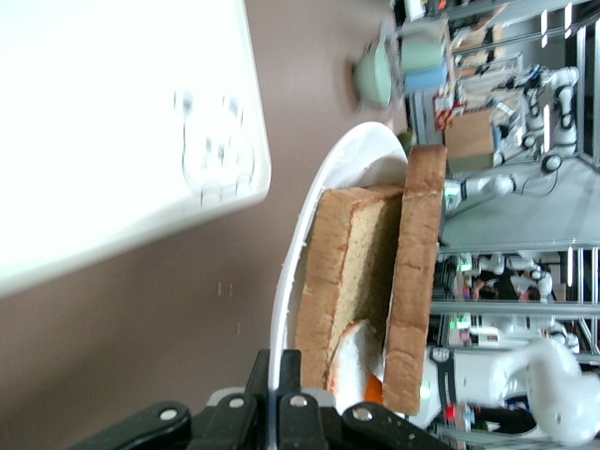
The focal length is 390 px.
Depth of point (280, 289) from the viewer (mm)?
143 millimeters
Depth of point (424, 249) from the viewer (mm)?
188 millimeters
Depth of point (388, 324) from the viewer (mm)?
191 millimeters
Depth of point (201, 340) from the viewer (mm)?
324 millimeters
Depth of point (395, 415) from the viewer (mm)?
109 millimeters
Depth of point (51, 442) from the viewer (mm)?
208 millimeters
